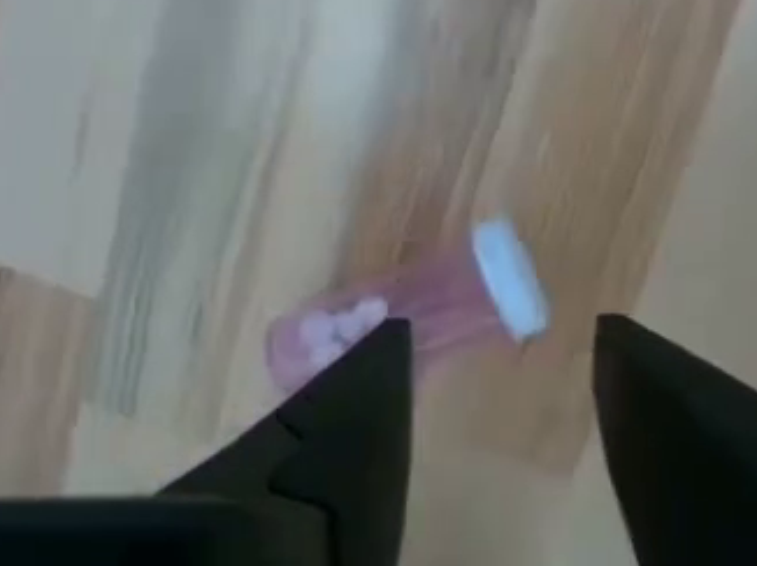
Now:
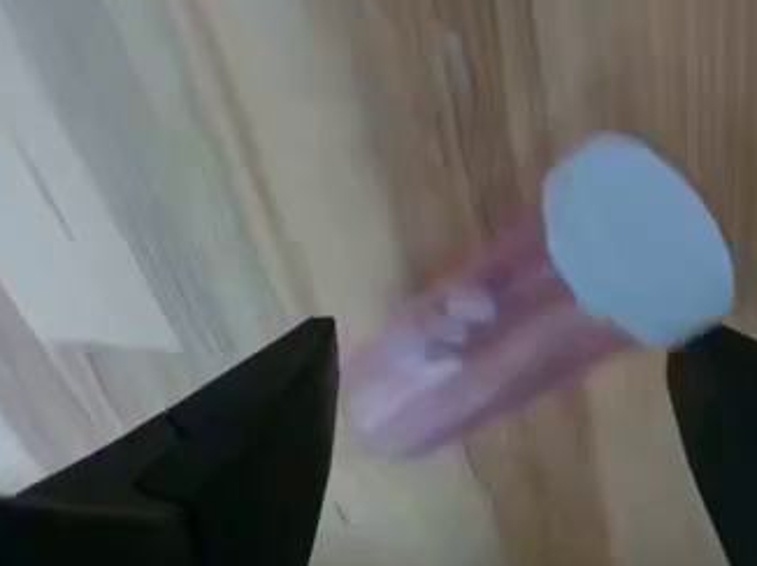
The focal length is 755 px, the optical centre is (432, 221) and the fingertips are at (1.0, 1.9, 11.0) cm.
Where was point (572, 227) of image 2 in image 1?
[491, 262]
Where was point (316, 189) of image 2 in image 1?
[305, 201]
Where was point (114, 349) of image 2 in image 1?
[28, 279]
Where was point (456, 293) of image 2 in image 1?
[368, 296]
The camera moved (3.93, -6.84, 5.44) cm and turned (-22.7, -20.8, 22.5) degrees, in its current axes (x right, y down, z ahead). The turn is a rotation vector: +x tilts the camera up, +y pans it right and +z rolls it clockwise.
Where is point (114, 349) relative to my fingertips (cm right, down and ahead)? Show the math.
Match in image 1: (28, 279)
Lens distortion: small
Without the rotation = (28, 279) rotated by (22.7, 20.8, -22.5) degrees = (318, 75)
Disparity in y = 75 − 349 = -274 px
Pixels from centre = 75 − 221 = -146 px
Depth = (focal length × move down − pixels from centre × move ahead) ÷ disparity = (755 × (-6.84) − (-146) × 5.44) ÷ (-274) = (-5164.2 − (-794.24)) ÷ (-274) = -4369.96 ÷ (-274) = 15.9 cm
Right of the camera = (x − centre x) × depth ÷ focal length = (114 − 432) × 15.9 ÷ 755 = -6.7 cm
Down from the camera = (y − centre y) × depth ÷ focal length = (349 − 221) × 15.9 ÷ 755 = 2.7 cm
Offset = (right, down, depth) − fingertips = (-6.7, 2.7, 15.9) − (1.0, 1.9, 11.0) = (-7.7, 0.8, 4.9) cm
Between the fingers? no
